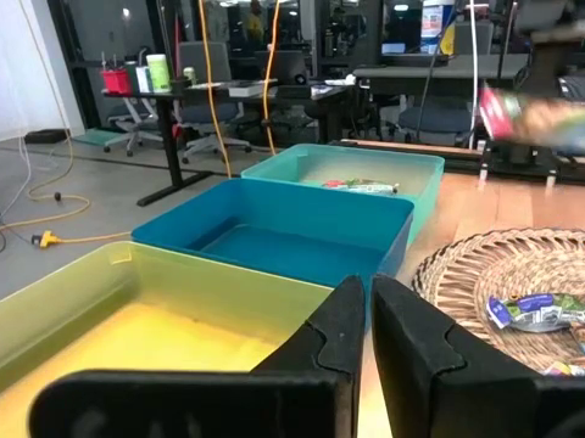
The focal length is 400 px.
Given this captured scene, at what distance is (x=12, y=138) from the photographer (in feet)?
14.639

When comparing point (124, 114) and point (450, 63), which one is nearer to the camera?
point (450, 63)

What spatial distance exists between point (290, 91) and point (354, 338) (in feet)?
6.947

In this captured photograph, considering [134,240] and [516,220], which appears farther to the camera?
[516,220]

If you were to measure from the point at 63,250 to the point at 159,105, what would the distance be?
1.205 m

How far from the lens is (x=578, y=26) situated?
27.1cm

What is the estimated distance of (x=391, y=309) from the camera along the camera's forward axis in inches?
3.16

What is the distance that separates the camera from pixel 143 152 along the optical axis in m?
4.344

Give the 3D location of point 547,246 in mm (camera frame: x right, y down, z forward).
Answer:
(304, 33, 445)

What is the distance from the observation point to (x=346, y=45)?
10.567 ft

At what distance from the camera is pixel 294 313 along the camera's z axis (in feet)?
1.057

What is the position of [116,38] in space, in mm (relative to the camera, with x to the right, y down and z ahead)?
(-1904, -1966, 4429)

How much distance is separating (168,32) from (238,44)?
1.915ft

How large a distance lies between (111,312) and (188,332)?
86 mm

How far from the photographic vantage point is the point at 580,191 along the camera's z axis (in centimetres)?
59.7

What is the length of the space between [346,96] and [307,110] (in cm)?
22.6

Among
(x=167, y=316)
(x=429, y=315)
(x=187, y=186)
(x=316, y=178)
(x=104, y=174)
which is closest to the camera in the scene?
(x=429, y=315)

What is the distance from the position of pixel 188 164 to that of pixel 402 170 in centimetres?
326.6

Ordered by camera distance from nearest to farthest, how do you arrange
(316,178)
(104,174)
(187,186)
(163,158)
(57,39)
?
(316,178), (187,186), (104,174), (163,158), (57,39)

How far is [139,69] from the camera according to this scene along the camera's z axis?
2497 millimetres

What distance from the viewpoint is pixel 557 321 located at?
30.9 centimetres

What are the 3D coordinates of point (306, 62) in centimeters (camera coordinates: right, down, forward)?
(8.7, -92.5, 233.7)

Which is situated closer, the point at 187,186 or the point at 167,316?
the point at 167,316
